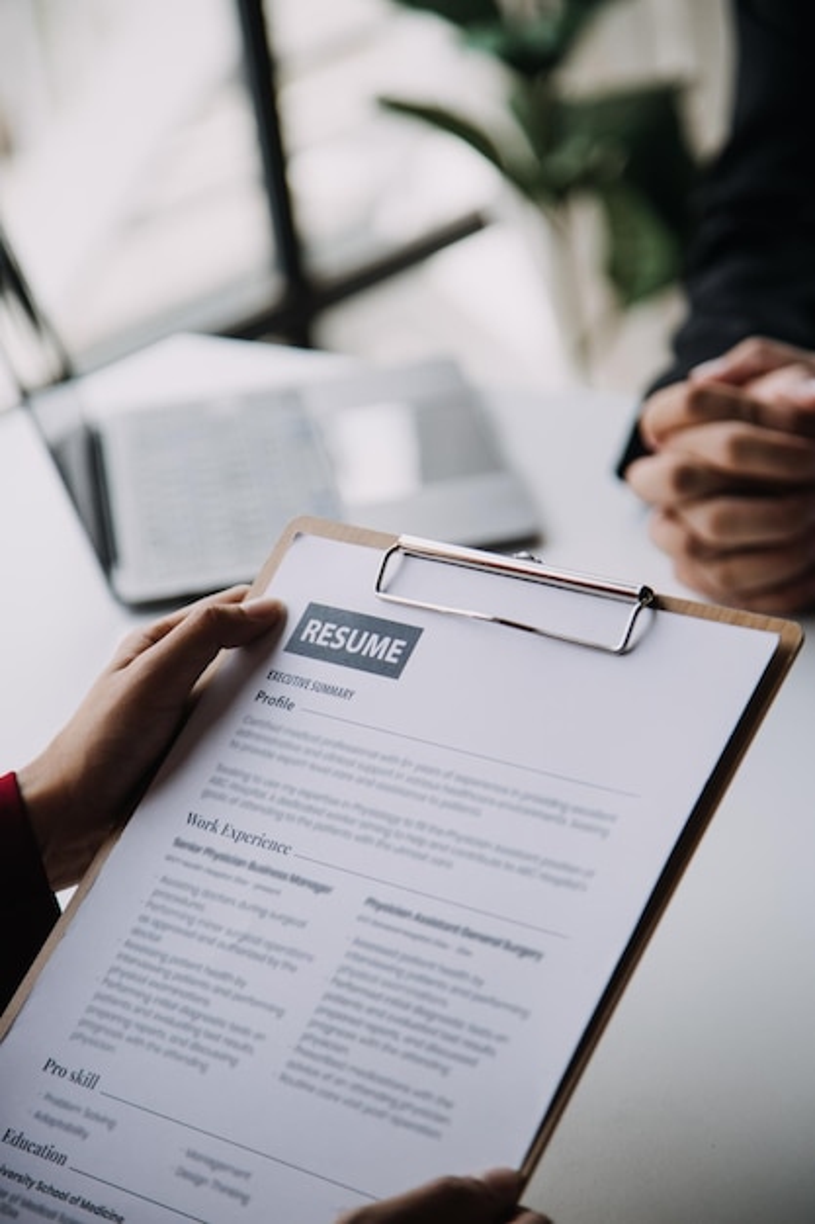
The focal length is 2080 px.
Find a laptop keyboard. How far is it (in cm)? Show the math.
Pixel: (212, 487)
Opposite edges: (114, 524), (321, 444)
Size in the image = √((321 − 114)² + (524 − 444)²) = 222 px
Physical size ≈ 13.2 cm
Depth = focal length × physical size / size in the image = 2080 × 13.2 / 222 = 123.7 cm
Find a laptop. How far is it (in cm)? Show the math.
Pixel: (280, 472)
Opposite edges: (65, 483), (503, 456)
Size in the image = √((503 − 65)² + (483 − 456)²) = 439 px
Physical size ≈ 26.2 cm
Depth = focal length × physical size / size in the image = 2080 × 26.2 / 439 = 124.1 cm
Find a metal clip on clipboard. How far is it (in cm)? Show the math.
Pixel: (514, 571)
Opposite edges: (382, 562), (640, 612)
Size in the image = √((640 − 382)² + (612 − 562)²) = 263 px
Physical size ≈ 11.2 cm
Depth = focal length × physical size / size in the image = 2080 × 11.2 / 263 = 88.6 cm
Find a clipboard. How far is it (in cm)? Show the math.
Pixel: (612, 642)
Opposite edges: (518, 554), (665, 906)
Size in the image = √((665 − 518)² + (906 − 554)²) = 381 px
Physical size ≈ 15.7 cm
Depth = focal length × physical size / size in the image = 2080 × 15.7 / 381 = 85.7 cm
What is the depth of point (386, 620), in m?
0.89
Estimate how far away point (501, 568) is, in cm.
88.9
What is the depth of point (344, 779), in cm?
85.0
